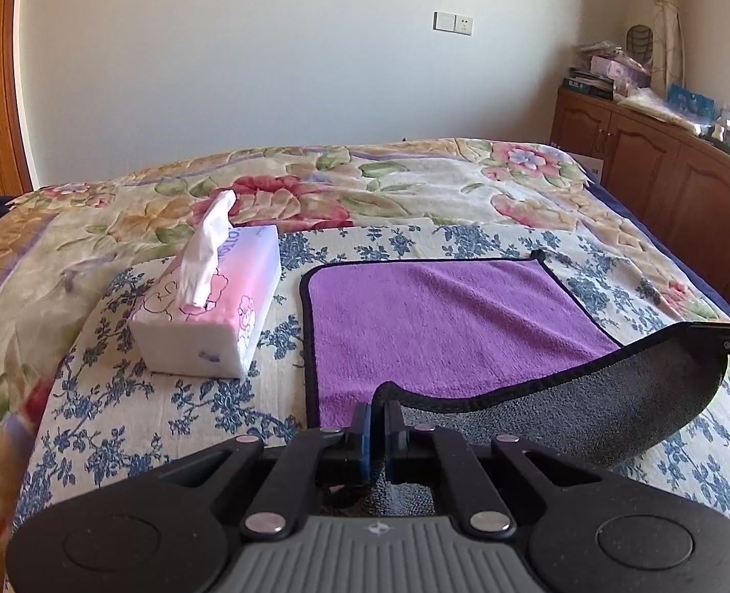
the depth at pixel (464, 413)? 0.19 m
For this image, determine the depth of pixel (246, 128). 1.38 m
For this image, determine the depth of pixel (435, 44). 1.29 m
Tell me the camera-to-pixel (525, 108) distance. 1.50 m
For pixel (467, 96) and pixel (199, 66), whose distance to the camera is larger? Pixel (467, 96)
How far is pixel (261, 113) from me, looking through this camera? 1.35 m
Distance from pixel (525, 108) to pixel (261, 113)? 1.17 m
